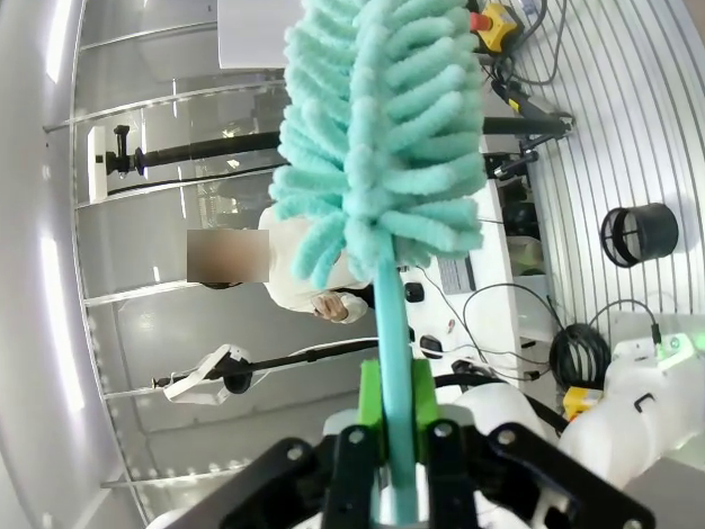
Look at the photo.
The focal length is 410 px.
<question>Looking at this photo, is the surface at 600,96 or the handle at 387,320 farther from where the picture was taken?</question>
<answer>The surface at 600,96 is deeper.</answer>
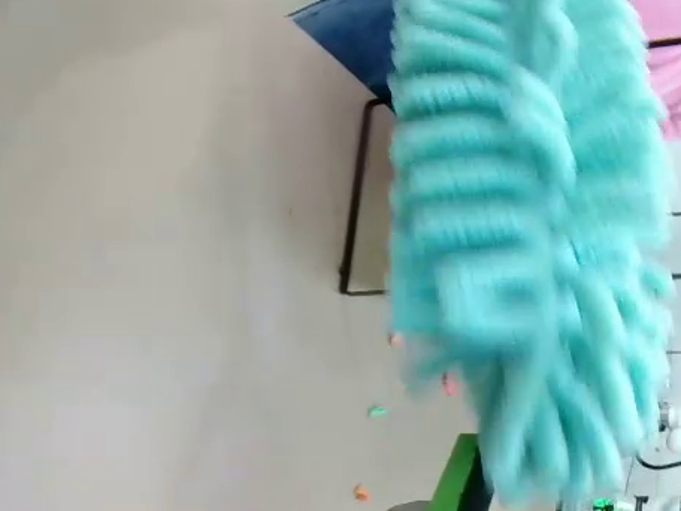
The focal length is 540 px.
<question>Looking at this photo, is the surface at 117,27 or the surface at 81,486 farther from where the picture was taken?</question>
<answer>The surface at 117,27 is deeper.</answer>
